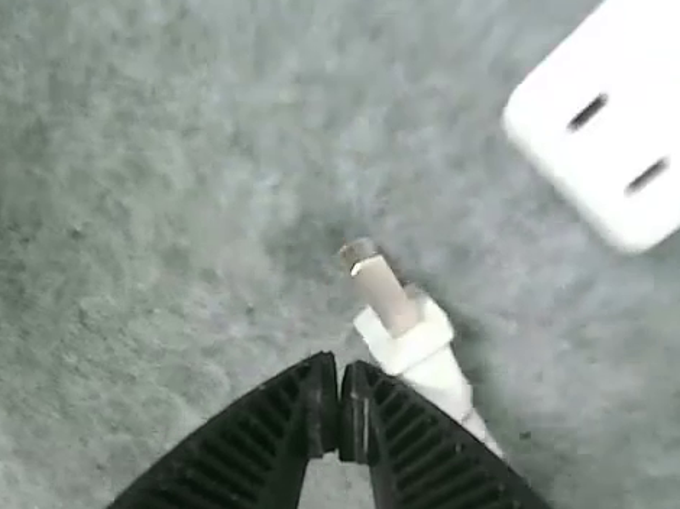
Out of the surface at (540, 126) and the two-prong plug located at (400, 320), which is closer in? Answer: The surface at (540, 126)
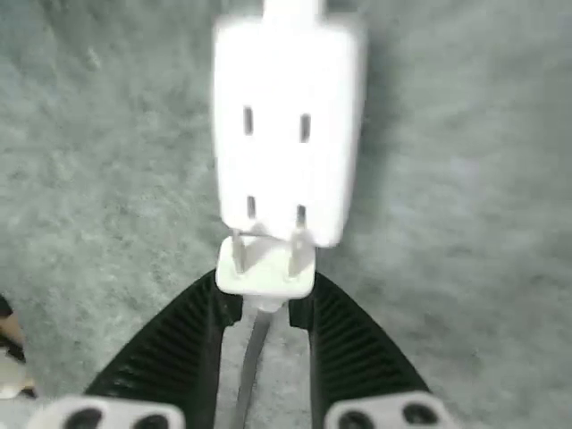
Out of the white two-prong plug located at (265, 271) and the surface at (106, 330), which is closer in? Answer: The white two-prong plug located at (265, 271)
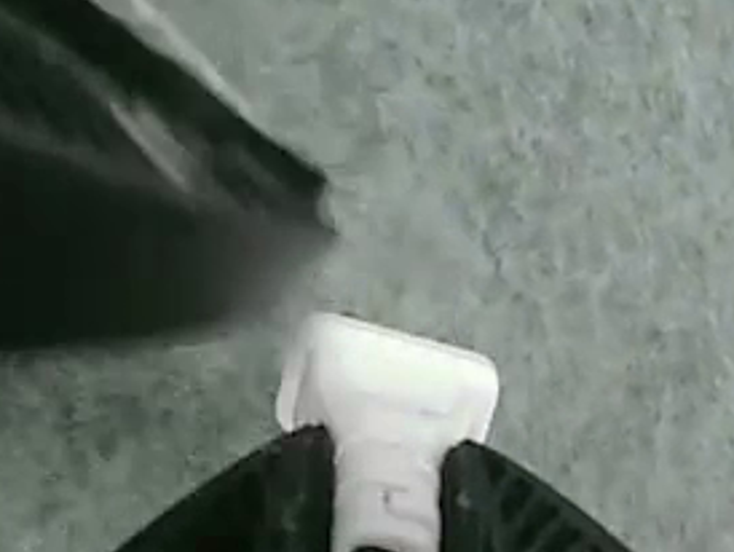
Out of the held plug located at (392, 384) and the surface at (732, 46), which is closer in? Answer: The held plug located at (392, 384)
